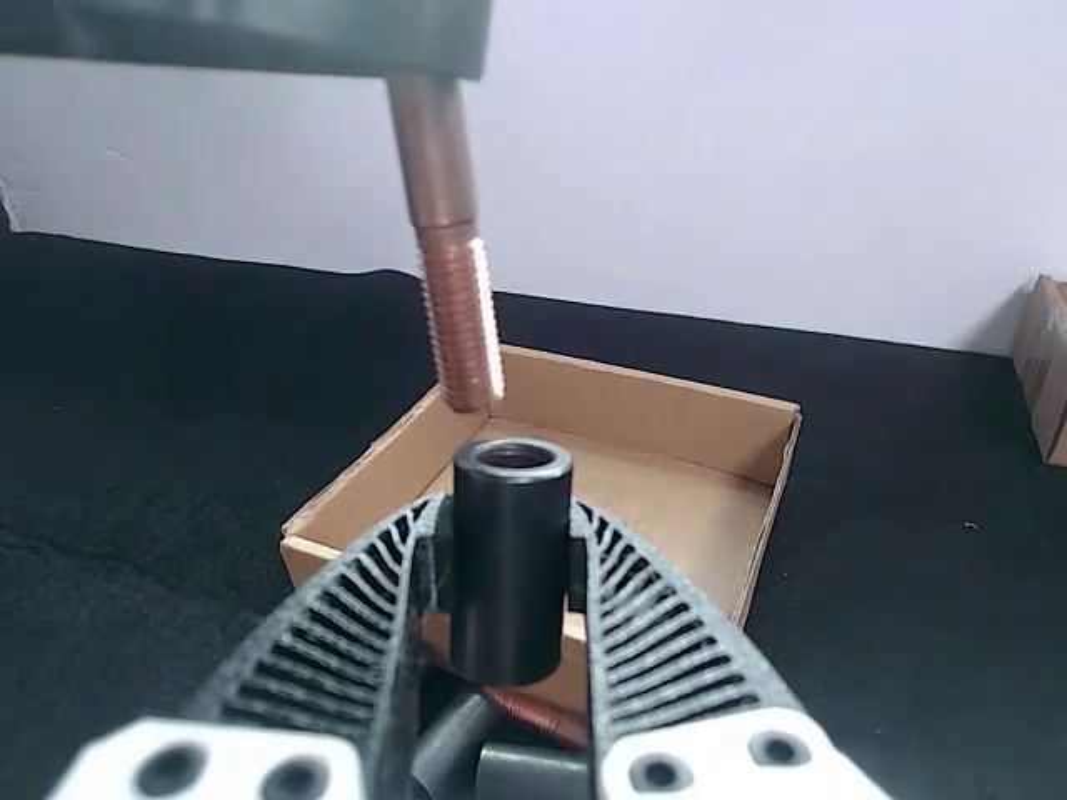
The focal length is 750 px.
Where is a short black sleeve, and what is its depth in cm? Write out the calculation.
Location: (509, 567)
Edge pixels: (505, 688), (515, 438)
Apparent size = sqrt((515 - 505)^2 + (688 - 438)^2) = 250 px
Real size: about 4.1 cm
Distance from the camera = focal length * real size / apparent size = 750 * 4.1 / 250 = 12.3 cm
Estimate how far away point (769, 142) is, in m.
0.434
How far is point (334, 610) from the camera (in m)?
0.097
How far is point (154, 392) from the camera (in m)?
0.489
